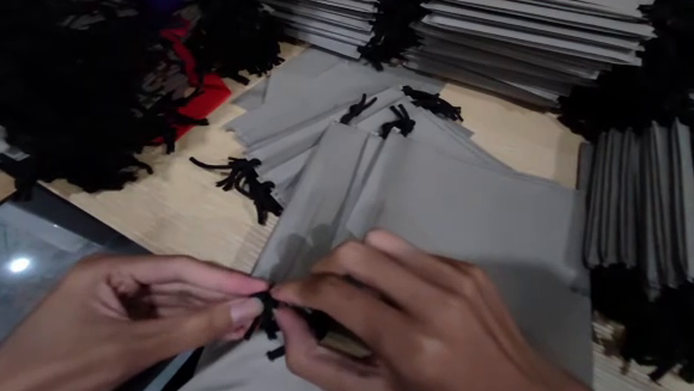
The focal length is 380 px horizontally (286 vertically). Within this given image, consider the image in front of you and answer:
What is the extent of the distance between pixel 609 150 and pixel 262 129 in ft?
1.005

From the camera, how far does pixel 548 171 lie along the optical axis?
1.175 feet

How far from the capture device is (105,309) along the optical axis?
21.8 centimetres

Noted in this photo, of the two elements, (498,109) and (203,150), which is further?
(498,109)

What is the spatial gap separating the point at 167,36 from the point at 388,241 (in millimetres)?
243

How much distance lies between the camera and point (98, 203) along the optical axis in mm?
293

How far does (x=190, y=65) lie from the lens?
28.7cm

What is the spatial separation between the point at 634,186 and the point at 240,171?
298mm

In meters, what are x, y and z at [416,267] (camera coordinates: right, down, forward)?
(0.034, 0.044, 0.216)

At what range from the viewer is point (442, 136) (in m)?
0.339

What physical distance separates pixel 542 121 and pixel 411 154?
17.7cm

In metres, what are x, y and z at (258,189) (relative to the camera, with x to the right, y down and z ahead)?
(-0.067, -0.007, 0.293)

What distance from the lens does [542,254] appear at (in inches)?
11.90

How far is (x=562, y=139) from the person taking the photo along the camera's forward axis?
1.251 feet

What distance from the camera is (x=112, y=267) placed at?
223mm

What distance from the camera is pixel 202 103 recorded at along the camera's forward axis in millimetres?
336

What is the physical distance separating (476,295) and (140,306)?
191mm

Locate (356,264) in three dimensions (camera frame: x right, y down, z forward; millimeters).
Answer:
(4, 41, 207)

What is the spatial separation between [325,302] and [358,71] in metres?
0.298
